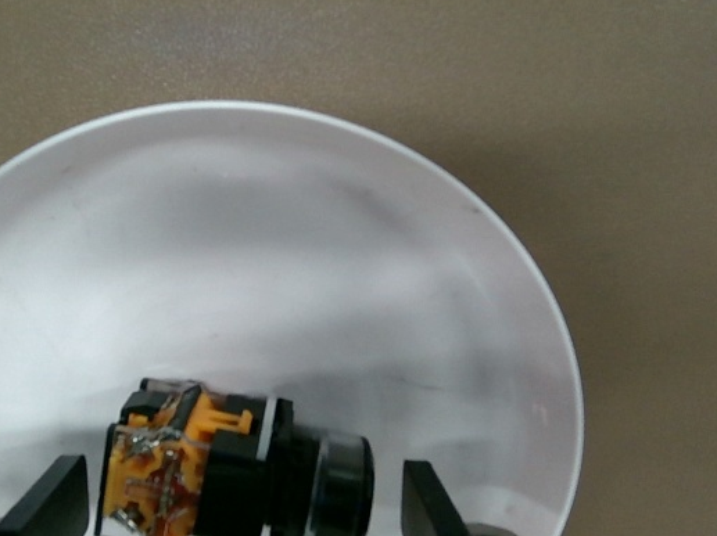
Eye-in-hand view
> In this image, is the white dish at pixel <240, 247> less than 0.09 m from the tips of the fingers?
Yes
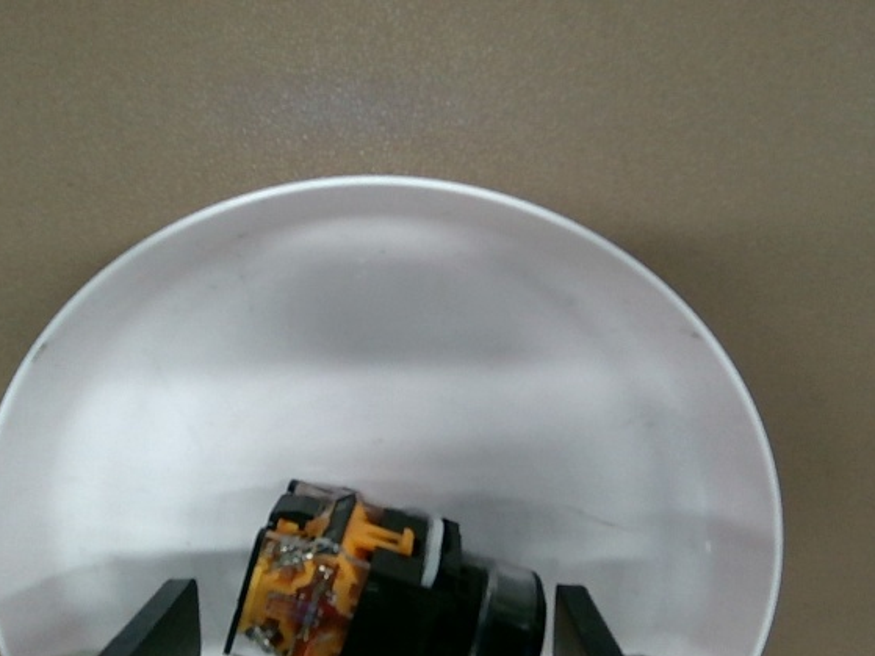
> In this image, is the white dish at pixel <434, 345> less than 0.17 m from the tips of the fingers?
Yes
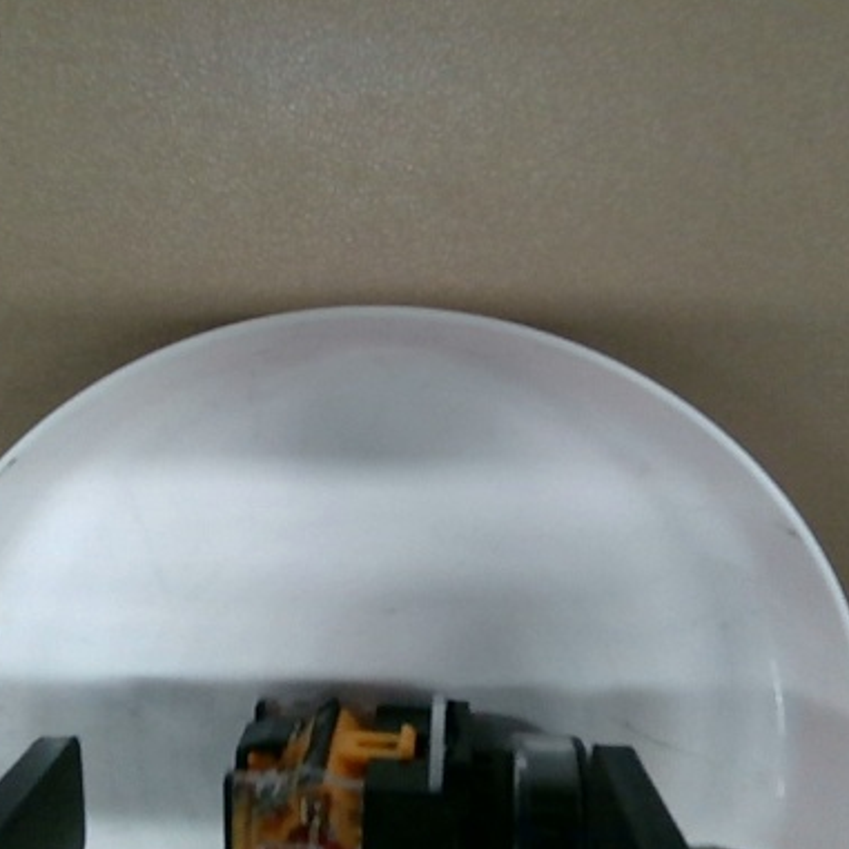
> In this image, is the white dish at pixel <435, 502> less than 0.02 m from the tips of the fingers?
No
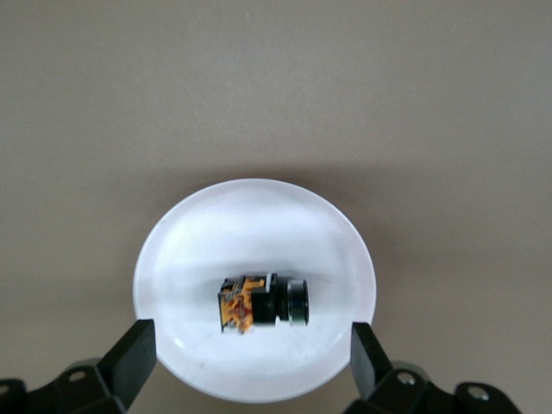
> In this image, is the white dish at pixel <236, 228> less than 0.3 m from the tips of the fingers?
Yes
